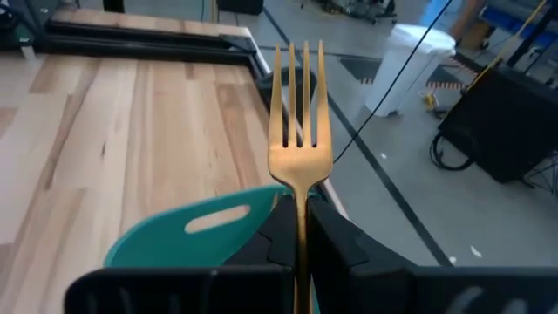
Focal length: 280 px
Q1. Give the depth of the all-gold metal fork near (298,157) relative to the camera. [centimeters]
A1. 12.6 cm

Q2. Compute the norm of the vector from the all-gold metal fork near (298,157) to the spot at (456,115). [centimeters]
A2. 216.5 cm

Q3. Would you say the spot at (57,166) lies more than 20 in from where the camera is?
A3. no

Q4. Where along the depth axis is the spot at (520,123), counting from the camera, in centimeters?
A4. 161.8 cm

